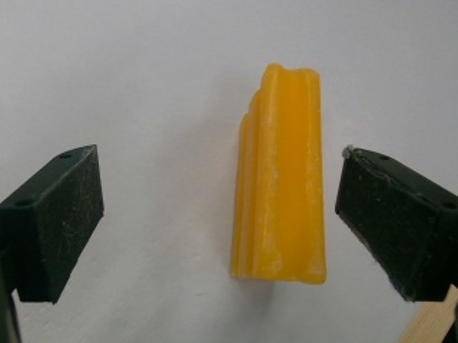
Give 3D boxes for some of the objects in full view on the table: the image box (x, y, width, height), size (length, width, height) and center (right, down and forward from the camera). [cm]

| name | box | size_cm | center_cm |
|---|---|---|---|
| yellow plastic block | [230, 64, 96, 220] | [10.3, 3.1, 6.7] | [2.3, 0.7, 17.7] |

